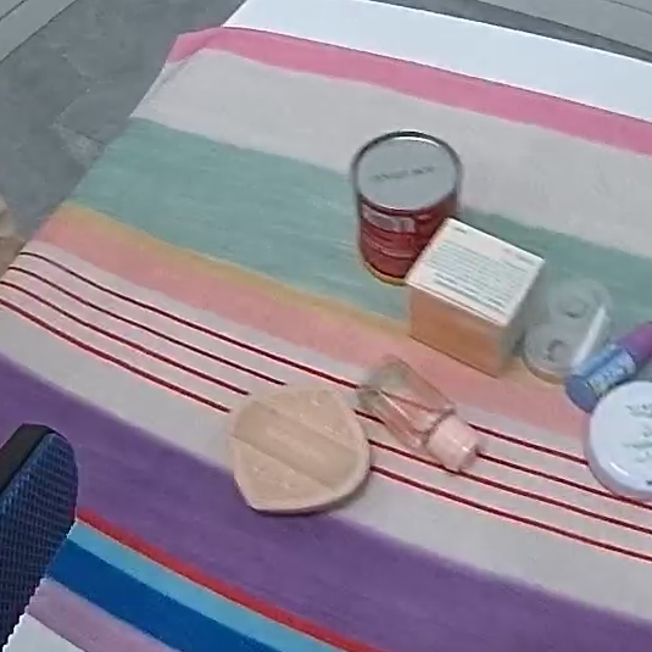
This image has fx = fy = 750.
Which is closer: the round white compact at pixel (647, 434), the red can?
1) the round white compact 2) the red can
1
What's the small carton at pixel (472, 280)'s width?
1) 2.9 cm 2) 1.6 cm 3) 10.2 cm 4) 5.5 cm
4
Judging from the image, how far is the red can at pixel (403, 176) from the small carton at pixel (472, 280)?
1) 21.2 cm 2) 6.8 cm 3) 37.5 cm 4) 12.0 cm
2
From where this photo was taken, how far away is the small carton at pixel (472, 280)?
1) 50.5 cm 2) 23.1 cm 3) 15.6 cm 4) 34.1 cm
4
